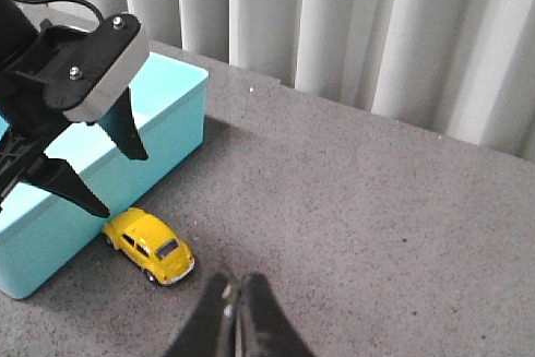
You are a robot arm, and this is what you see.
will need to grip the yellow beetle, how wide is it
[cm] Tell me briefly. The true width of the yellow beetle is 4.8 centimetres.
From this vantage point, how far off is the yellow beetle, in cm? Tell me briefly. Along the camera's viewing axis, the yellow beetle is 52.5 centimetres out.
